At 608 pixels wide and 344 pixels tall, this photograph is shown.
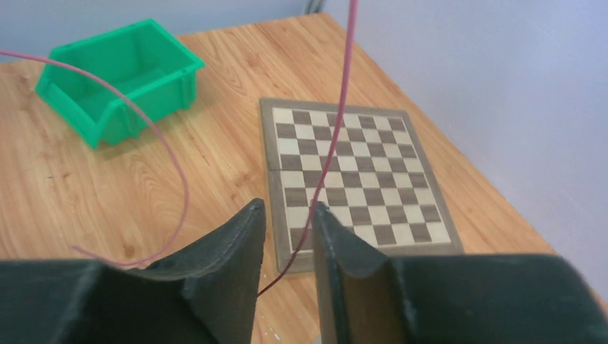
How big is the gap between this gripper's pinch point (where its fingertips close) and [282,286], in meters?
0.27

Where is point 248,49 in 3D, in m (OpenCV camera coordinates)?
(-0.103, -0.237, 0.601)

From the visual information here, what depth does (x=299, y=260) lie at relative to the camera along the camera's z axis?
1.250ft

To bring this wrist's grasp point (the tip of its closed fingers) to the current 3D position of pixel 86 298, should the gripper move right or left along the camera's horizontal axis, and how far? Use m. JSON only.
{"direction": "left", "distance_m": 0.016}

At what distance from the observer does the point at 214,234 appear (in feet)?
0.33

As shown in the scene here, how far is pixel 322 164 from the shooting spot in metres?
0.47

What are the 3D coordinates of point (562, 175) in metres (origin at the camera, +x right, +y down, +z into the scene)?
(0.425, 0.009, 0.494)

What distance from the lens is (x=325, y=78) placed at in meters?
0.62

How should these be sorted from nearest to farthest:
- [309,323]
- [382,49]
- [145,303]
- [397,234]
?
[145,303], [309,323], [397,234], [382,49]

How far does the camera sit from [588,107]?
17.32 inches

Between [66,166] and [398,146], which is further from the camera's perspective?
[398,146]

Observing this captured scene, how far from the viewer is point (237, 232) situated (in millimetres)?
100

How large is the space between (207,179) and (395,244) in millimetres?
279

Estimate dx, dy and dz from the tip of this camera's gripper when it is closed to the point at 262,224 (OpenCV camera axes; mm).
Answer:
(-10, 5, -19)

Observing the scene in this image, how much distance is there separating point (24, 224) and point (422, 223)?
50.8 centimetres

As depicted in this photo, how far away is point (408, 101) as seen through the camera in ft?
2.15

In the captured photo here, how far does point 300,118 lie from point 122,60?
281mm

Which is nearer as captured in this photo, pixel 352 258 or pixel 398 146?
pixel 352 258

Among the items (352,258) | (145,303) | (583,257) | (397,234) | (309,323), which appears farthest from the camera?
(583,257)

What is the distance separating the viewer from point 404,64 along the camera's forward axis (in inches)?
25.29

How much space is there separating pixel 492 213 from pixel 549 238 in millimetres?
110

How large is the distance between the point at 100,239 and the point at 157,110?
18.6 cm

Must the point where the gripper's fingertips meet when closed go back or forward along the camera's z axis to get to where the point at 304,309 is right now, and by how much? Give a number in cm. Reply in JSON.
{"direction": "forward", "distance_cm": 22.6}

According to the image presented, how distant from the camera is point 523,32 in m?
0.47

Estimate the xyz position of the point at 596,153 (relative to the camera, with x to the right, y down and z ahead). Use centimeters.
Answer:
(43.7, -2.4, 45.1)

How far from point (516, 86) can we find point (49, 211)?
688mm

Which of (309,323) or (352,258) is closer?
(352,258)
